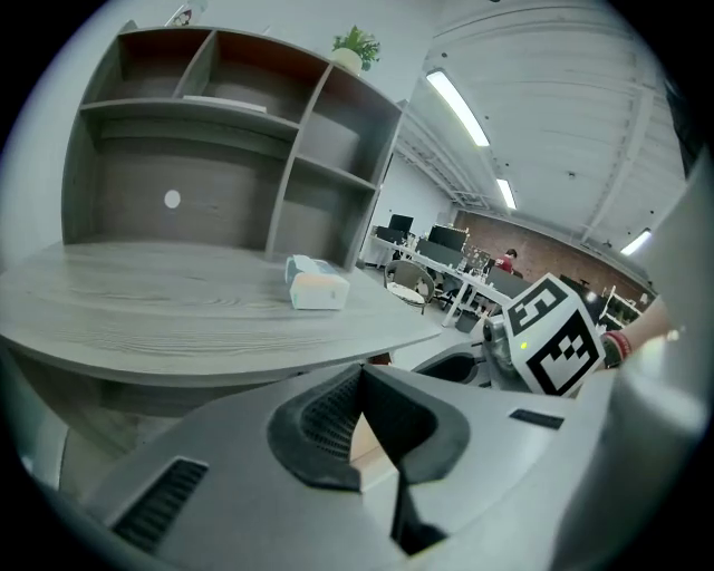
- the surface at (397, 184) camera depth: 343 centimeters.
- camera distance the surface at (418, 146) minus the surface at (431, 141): 49 centimeters.
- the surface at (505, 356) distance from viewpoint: 12 centimeters.
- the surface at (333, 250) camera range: 60 centimeters.
